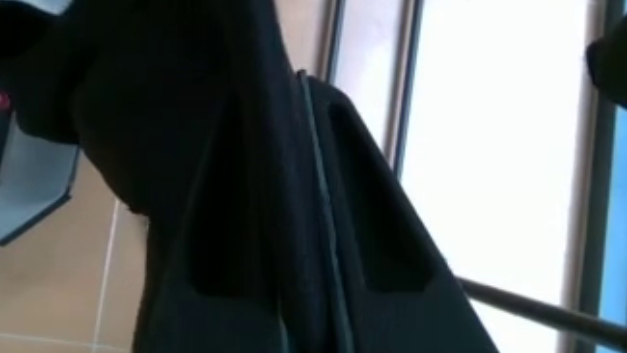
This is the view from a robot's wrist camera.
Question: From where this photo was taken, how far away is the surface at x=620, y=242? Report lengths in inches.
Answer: Somewhere near 50.4 in.

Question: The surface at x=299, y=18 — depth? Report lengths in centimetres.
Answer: About 116.3 cm from the camera.

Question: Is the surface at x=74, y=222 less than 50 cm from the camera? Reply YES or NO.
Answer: NO

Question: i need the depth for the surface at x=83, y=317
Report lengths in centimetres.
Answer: Somewhere near 108.7 cm.

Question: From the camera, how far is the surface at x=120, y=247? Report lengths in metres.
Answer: It's about 1.101 m away.

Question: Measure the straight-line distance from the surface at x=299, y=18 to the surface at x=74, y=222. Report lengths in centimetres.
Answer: My estimate is 56.0 cm.

